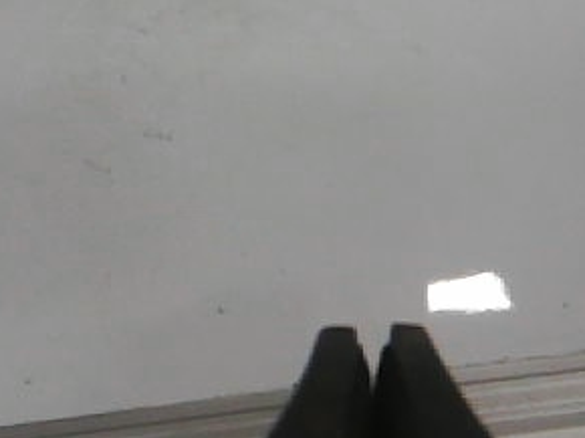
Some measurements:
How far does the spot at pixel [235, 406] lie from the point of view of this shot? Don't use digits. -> Nineteen centimetres
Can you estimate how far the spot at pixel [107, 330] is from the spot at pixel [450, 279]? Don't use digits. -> Six centimetres
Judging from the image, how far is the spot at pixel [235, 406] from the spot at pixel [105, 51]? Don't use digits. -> Seven centimetres
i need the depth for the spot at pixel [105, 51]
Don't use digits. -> Nineteen centimetres
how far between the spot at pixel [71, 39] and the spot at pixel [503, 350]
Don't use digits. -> Ten centimetres
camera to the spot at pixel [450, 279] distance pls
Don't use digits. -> Eighteen centimetres
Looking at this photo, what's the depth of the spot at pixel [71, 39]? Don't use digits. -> Nineteen centimetres
